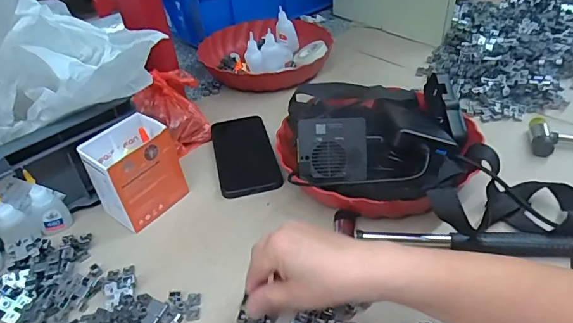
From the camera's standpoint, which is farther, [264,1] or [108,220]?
[264,1]

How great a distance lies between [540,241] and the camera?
0.42m

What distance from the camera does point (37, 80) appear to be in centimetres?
45.5

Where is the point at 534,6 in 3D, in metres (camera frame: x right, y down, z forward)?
(0.490, -0.308, 0.832)

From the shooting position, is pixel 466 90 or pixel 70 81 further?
pixel 466 90

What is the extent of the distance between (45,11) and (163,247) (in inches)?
10.83

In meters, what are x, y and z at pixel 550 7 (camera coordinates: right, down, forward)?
(0.515, -0.300, 0.820)

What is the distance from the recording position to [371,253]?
0.32 m

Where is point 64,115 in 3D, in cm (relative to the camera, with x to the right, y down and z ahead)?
(-24.4, -5.0, 46.2)

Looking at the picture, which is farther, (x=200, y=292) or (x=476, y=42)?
(x=476, y=42)

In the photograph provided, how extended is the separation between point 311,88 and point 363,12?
44.8 centimetres

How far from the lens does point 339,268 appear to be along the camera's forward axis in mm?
314

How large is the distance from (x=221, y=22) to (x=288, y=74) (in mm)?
294

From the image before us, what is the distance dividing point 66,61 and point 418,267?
1.215 ft

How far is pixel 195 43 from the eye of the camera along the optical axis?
3.046 ft

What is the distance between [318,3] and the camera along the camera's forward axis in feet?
3.31

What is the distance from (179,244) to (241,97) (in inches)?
13.03

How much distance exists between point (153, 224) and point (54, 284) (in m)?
0.12

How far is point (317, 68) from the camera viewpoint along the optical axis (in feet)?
2.33

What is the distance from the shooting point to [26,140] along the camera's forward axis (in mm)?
444

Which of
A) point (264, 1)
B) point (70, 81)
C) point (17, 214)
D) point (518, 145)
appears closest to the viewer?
point (70, 81)

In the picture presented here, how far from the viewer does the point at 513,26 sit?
0.76 m

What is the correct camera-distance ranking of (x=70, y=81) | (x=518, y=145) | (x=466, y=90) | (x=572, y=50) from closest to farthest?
(x=70, y=81), (x=518, y=145), (x=466, y=90), (x=572, y=50)
